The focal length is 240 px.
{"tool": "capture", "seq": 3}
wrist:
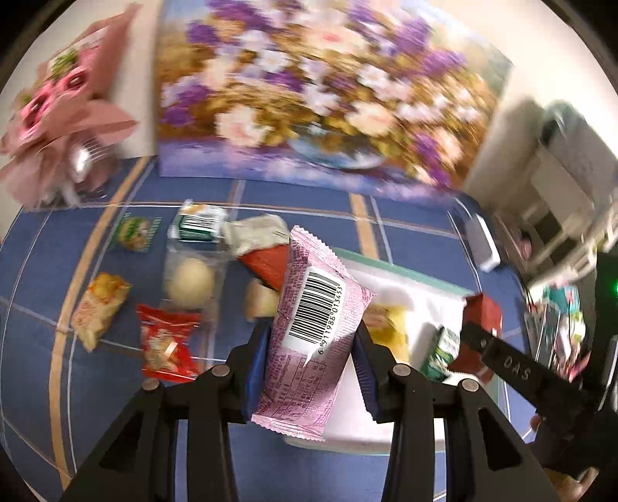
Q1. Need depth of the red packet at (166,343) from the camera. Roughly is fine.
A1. ~18 cm

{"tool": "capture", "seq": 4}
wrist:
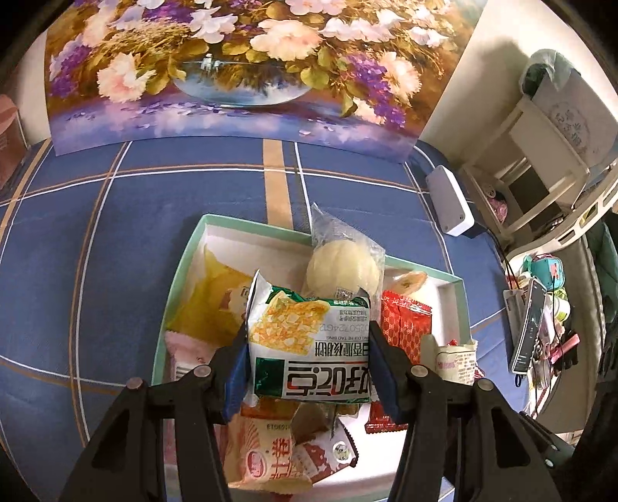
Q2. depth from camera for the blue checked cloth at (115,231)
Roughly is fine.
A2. ~18 cm

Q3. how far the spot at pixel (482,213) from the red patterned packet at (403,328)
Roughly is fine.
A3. ~44 cm

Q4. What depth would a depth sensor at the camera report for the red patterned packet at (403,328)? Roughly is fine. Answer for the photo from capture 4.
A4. ~19 cm

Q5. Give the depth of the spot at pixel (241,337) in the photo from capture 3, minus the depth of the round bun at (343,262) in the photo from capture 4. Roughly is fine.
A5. 7 cm

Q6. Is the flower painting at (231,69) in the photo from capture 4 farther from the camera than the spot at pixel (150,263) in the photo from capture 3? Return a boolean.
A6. false

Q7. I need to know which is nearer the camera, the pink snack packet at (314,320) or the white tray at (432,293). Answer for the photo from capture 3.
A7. the pink snack packet

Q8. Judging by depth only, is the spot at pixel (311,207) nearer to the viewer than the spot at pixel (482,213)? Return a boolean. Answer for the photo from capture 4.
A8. true

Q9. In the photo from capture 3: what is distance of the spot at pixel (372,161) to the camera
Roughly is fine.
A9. ~37 cm

